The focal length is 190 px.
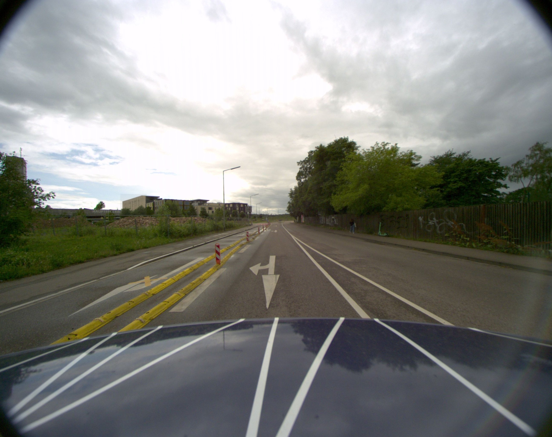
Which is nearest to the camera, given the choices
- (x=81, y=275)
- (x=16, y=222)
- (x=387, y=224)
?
(x=81, y=275)

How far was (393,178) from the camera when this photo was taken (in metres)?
16.3

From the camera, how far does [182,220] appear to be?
3708 cm

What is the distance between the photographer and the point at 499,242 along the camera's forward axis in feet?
27.7

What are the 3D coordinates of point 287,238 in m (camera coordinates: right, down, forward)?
(0.88, 1.52, 16.60)

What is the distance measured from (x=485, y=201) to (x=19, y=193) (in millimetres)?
75635

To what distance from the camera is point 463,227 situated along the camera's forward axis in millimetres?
9988

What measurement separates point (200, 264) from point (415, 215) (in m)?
13.8

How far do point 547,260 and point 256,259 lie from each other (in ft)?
34.5

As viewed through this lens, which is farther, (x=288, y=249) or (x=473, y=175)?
(x=473, y=175)

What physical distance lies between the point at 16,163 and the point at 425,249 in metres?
22.3

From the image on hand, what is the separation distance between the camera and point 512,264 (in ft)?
22.0

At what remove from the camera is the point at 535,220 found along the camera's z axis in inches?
291

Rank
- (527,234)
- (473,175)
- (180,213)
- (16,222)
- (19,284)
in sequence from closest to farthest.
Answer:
(19,284) < (527,234) < (16,222) < (473,175) < (180,213)

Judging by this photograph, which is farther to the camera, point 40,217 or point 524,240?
point 40,217

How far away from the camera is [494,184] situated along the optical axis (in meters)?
43.7

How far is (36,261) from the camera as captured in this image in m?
6.60

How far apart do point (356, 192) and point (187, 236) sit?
1508 centimetres

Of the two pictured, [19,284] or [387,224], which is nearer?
[19,284]

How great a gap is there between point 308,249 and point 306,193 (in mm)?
23048

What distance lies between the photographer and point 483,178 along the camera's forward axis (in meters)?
46.1

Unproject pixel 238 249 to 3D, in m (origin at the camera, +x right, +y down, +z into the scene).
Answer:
(-2.11, 1.59, 10.73)

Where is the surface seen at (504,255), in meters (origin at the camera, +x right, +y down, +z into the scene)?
(9.33, 1.41, 7.96)
